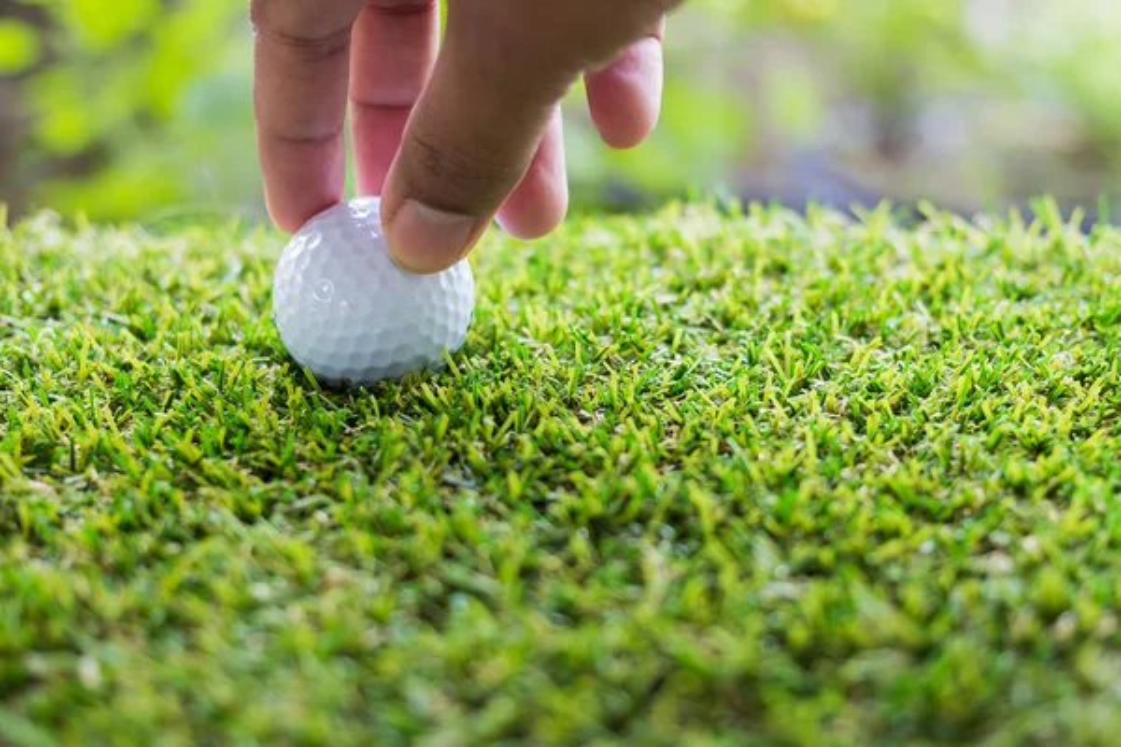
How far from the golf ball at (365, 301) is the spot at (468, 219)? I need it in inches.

Approximately 1.7in.

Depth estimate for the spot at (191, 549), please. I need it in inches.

Approximately 10.4in.

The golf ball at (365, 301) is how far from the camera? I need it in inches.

Approximately 12.5in.

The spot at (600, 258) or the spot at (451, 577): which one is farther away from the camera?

The spot at (600, 258).

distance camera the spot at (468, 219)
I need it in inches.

Approximately 11.2in.

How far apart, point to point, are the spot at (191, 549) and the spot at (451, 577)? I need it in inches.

Approximately 1.8in.

